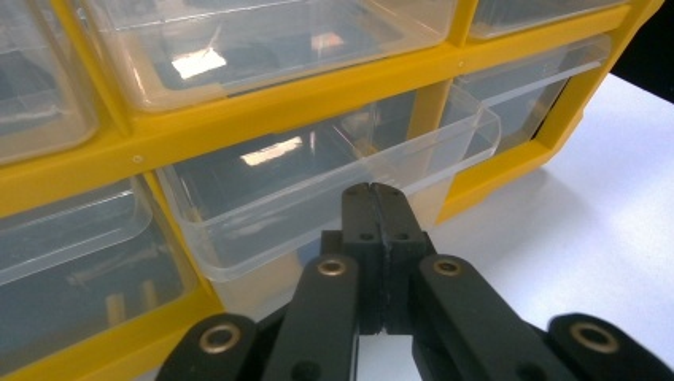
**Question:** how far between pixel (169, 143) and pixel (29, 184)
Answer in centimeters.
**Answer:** Around 3.3 centimeters

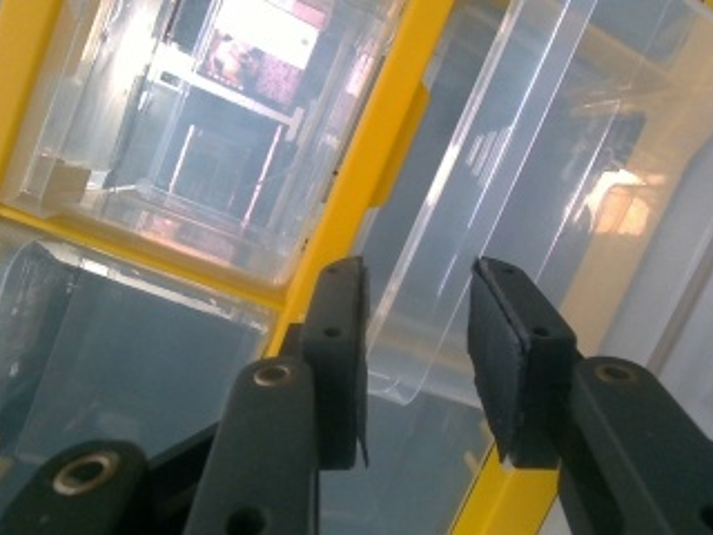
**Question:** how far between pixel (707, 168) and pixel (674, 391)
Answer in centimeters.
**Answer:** Around 7.6 centimeters

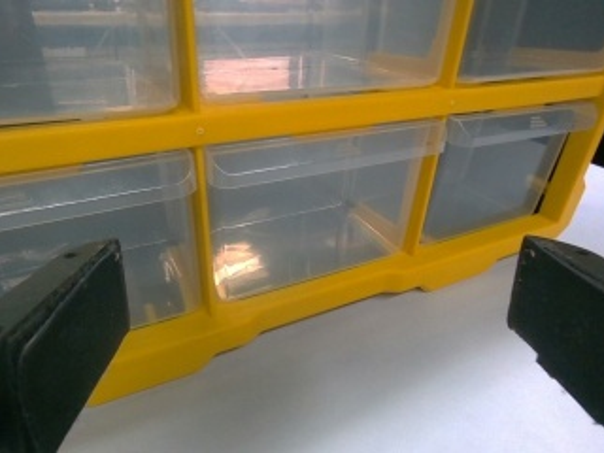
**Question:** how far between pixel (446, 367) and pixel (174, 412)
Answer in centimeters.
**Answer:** Around 12.9 centimeters

